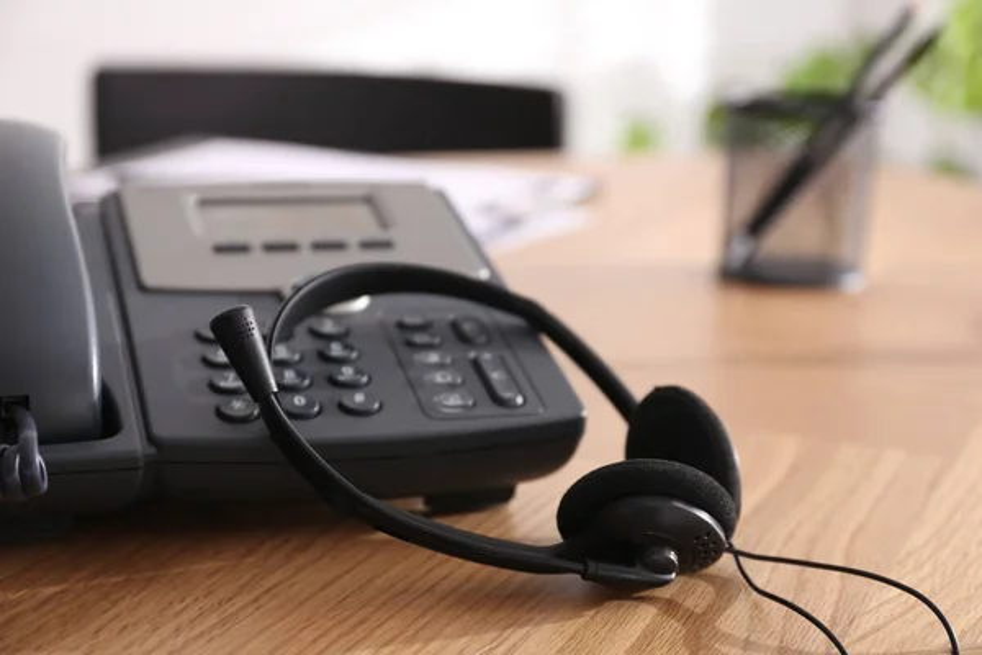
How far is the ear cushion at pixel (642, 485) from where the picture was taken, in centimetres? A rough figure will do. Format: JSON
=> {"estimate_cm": 73}
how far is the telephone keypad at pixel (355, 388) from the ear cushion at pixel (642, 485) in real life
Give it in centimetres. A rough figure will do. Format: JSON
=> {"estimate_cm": 11}
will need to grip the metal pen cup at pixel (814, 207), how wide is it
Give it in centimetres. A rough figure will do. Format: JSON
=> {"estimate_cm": 7}
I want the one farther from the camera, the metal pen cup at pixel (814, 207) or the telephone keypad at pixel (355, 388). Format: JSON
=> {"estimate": "metal pen cup"}
